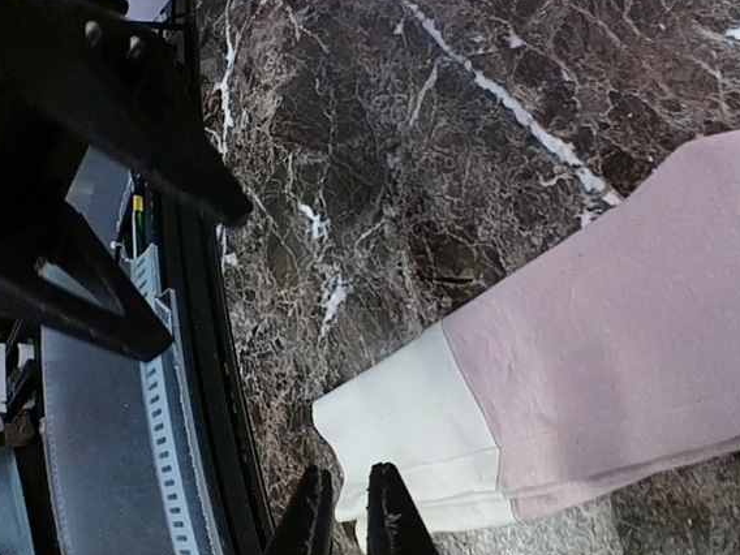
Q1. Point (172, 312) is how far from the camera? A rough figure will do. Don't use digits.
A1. Thirty-one centimetres.

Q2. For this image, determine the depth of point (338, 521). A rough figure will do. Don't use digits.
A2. Eight centimetres.

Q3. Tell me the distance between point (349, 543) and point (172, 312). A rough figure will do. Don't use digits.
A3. Twenty-eight centimetres.

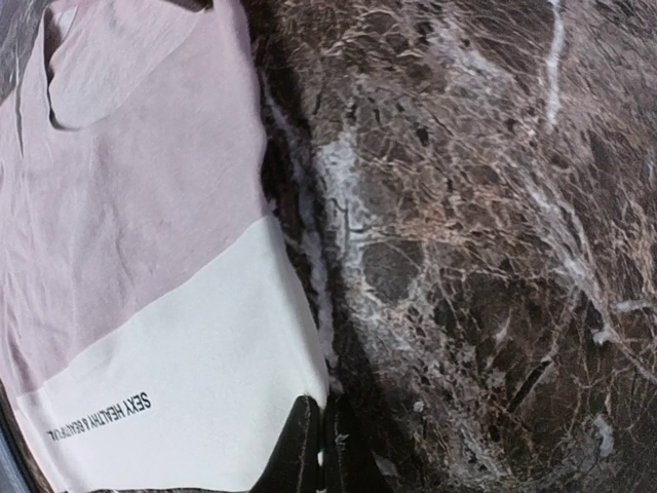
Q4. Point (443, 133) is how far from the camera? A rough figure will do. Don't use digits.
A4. Eight centimetres.

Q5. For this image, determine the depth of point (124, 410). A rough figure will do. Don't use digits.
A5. Thirteen centimetres.

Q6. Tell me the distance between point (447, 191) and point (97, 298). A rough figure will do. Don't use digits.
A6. Fourteen centimetres.

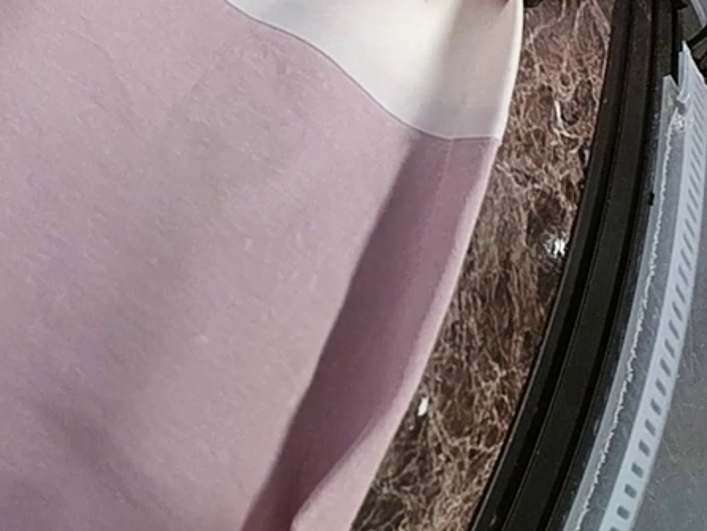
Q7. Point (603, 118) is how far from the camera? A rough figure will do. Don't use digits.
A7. Twenty-three centimetres.

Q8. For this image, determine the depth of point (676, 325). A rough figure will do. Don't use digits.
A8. Twenty-six centimetres.

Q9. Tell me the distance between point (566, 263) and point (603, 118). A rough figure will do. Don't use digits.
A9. Eight centimetres.

